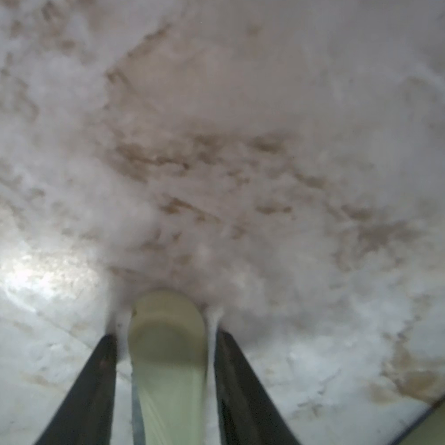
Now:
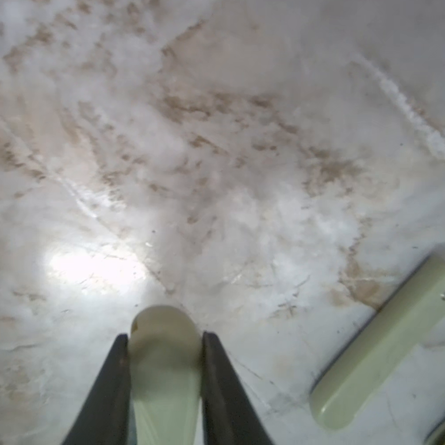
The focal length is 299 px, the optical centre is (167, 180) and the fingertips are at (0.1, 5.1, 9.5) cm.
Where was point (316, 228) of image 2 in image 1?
[350, 311]
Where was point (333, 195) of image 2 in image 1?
[376, 268]
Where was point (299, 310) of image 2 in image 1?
[326, 410]
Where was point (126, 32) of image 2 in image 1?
[45, 49]
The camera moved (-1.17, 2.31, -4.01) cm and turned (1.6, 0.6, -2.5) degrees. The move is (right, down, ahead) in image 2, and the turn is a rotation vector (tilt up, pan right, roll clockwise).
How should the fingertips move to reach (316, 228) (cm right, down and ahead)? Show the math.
Match in image 1: (350, 311)
Lens distortion: small
Corrected for the turn = (350, 311) rotated by (-1.6, -0.6, 2.5) degrees = (342, 328)
Disparity in y = 328 - 228 = 100 px
Pixels from centre = 328 - 180 = 148 px
Depth = (focal length * move down - pixels from centre * move ahead) / disparity = (299 * 2.31 - 148 * (-4.01)) / 100 = (690.69 - (-593.48)) / 100 = 1284.17 / 100 = 12.8 cm
Right of the camera ~ 6.4 cm
Down from the camera ~ 1.9 cm
From the fingertips = (right, down, depth) - fingertips = (6.4, 1.9, 12.8) - (0.1, 5.1, 9.5) = (6.3, -3.2, 3.3) cm
Between the fingers? no
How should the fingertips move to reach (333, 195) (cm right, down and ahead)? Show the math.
Match in image 1: (376, 268)
Lens distortion: small
Corrected for the turn = (376, 268) rotated by (-1.6, -0.6, 2.5) degrees = (369, 285)
Disparity in y = 285 - 195 = 90 px
Pixels from centre = 285 - 180 = 105 px
Depth = (focal length * move down - pixels from centre * move ahead) / disparity = (299 * 2.31 - 105 * (-4.01)) / 90 = (690.69 - (-421.05)) / 90 = 1111.74 / 90 = 12.4 cm
Right of the camera = (x - centre x) * depth / focal length = (333 - 167) * 12.4 / 299 = 6.9 cm
Down from the camera = (y - centre y) * depth / focal length = (195 - 180) * 12.4 / 299 = 0.6 cm
From the fingertips = (right, down, depth) - fingertips = (6.9, 0.6, 12.4) - (0.1, 5.1, 9.5) = (6.8, -4.5, 2.9) cm
Between the fingers? no
